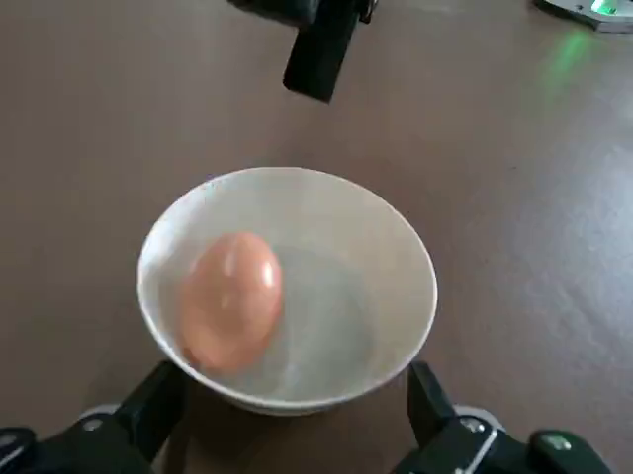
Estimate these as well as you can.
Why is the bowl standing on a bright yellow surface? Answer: The surface is brown, not yellow.
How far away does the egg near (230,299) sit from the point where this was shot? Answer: 14.7cm
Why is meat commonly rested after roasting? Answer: Resting allows the juices to redistribute, so that the meat remains moist when it is carved.
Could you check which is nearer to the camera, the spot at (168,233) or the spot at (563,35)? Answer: the spot at (168,233)
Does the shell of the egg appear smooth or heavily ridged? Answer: It appears smooth.
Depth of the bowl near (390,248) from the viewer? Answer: 18.4cm
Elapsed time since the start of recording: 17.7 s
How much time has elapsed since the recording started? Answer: The elapsed time since the recording started is 17.7 seconds.
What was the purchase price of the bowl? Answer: The photo cannot show that.
